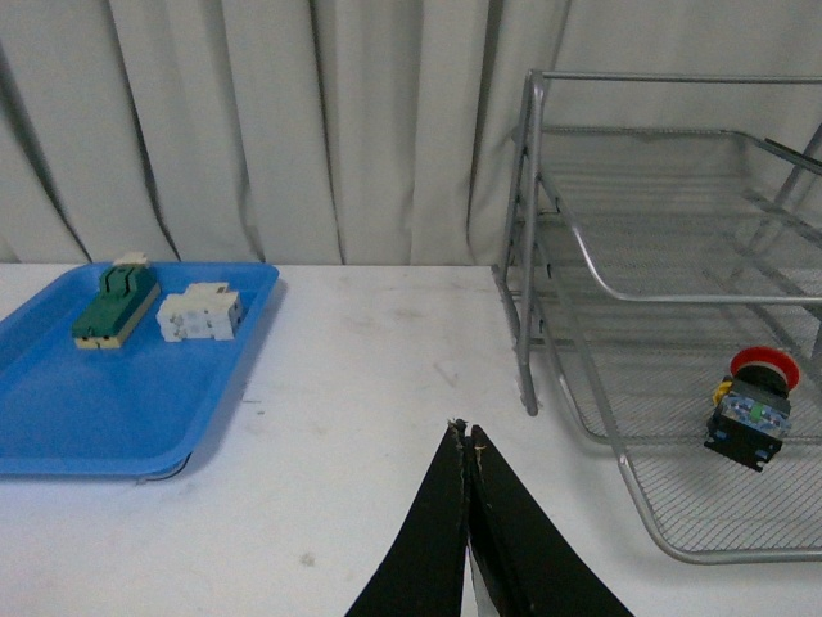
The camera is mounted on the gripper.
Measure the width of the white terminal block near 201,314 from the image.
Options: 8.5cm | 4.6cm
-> 8.5cm
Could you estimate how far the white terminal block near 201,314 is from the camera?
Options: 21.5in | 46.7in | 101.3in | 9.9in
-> 21.5in
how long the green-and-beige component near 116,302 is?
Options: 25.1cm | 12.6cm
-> 12.6cm
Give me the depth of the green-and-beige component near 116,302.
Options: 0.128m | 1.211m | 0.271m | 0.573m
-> 0.573m
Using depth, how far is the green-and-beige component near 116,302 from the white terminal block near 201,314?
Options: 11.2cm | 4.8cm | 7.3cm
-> 11.2cm
